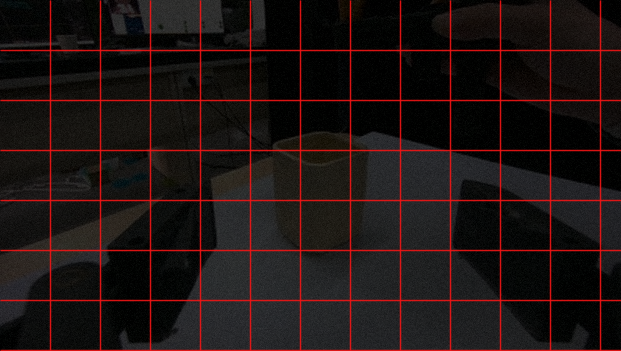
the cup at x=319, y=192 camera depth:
30.5 centimeters
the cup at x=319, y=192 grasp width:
9.7 centimeters
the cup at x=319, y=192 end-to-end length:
13.9 centimeters
